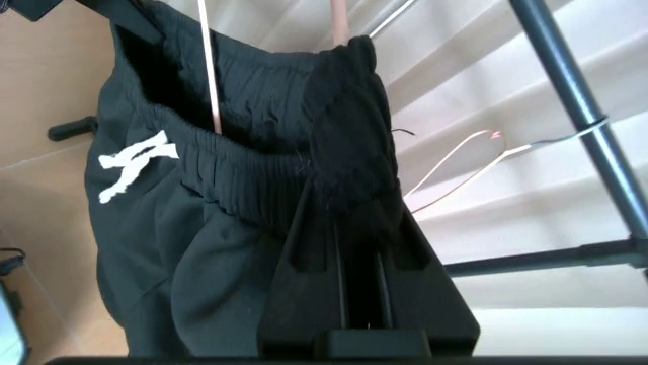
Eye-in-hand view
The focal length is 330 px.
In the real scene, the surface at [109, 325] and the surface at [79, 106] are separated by 71cm, point to point.
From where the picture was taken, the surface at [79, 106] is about 105cm away.
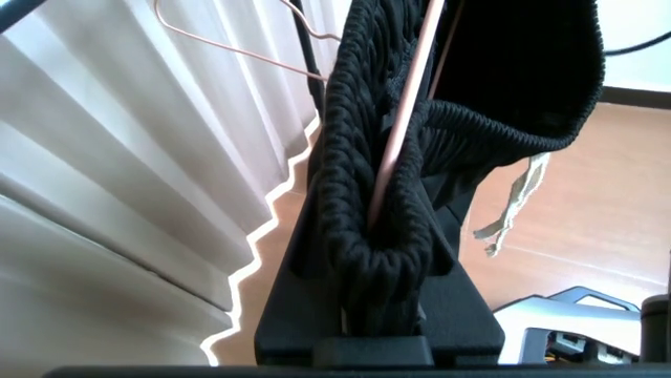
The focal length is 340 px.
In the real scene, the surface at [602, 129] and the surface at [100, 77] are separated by 188cm, point to point.
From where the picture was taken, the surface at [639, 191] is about 132cm away.
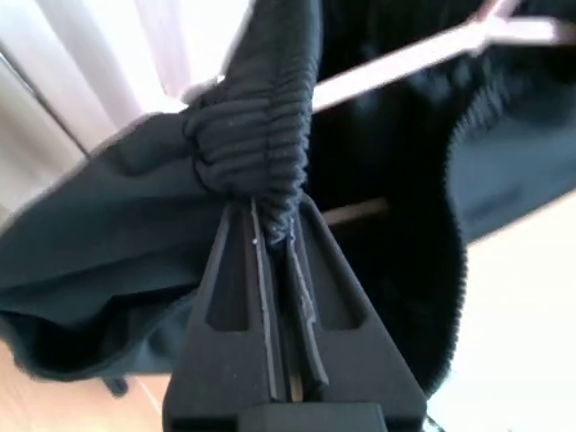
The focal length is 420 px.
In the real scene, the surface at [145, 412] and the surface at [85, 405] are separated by 17cm, point to point.
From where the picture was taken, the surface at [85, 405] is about 104cm away.
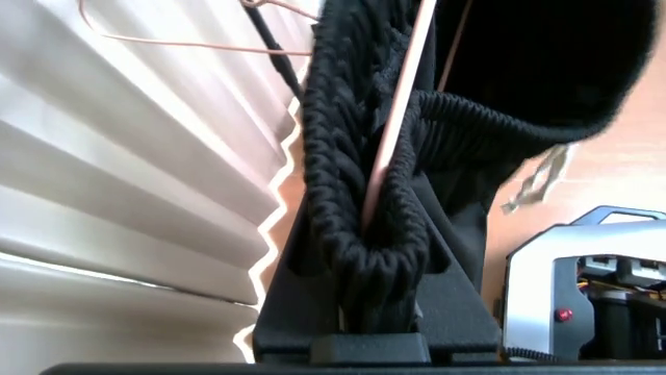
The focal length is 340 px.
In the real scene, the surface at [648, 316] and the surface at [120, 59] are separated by 128cm, point to point.
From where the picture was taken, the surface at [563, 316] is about 82cm away.
